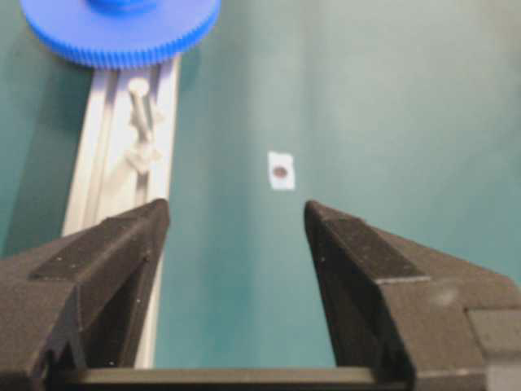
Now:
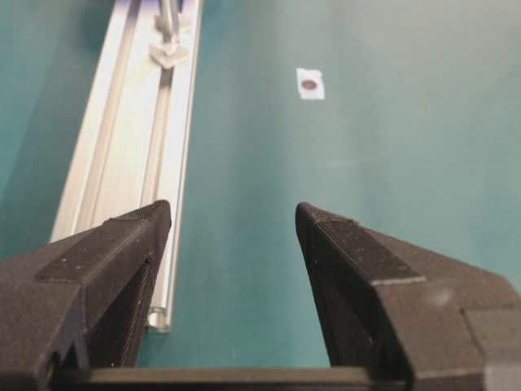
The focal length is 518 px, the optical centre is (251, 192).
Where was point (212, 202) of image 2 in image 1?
[187, 308]
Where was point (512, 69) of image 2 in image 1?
[476, 149]
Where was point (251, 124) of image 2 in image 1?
[223, 219]
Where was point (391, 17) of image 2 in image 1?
[364, 87]
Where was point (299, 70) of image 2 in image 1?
[271, 154]
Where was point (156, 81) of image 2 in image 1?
[132, 185]
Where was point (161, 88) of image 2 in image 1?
[137, 192]
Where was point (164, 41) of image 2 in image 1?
[140, 141]
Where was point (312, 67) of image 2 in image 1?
[284, 150]
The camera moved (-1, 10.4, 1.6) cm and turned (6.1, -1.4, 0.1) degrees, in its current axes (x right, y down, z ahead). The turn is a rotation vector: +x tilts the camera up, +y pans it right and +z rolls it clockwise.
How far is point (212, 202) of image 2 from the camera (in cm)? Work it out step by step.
Match in image 1: (187, 308)
Lens distortion: small
Corrected for the turn = (187, 308) rotated by (-6.1, 1.4, -0.1) degrees = (198, 367)
Shift in y = 367 - 202 = 165 px
Pixels from centre = 367 - 192 = 175 px
Depth = (focal length * move down - pixels from centre * move ahead) / shift = (518 * 10.4 - 175 * 1.6) / 165 = (5387.2 - 280) / 165 = 5107.2 / 165 = 31.0 cm
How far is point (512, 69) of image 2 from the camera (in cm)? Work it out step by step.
Match in image 1: (476, 149)
Lens distortion: small
Corrected for the turn = (476, 149) rotated by (-6.1, 1.4, -0.1) degrees = (490, 204)
Shift in y = 204 - 69 = 135 px
Pixels from centre = 204 - 192 = 12 px
Depth = (focal length * move down - pixels from centre * move ahead) / shift = (518 * 10.4 - 12 * 1.6) / 135 = (5387.2 - 19.2) / 135 = 5368 / 135 = 39.8 cm
